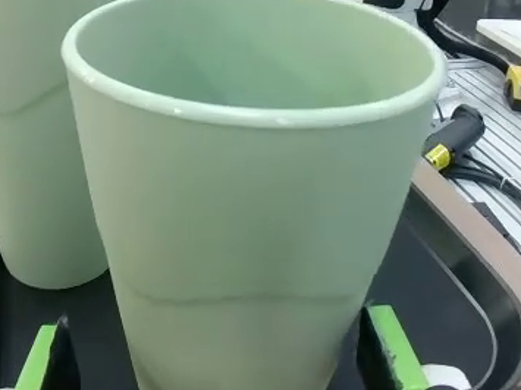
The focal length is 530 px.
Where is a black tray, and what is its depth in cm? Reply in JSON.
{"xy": [464, 321], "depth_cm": 24.3}
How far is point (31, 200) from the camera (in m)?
0.223
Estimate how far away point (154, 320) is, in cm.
12.3
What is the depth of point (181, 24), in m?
0.155
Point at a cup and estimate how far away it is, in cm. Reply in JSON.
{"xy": [253, 116], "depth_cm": 8.4}
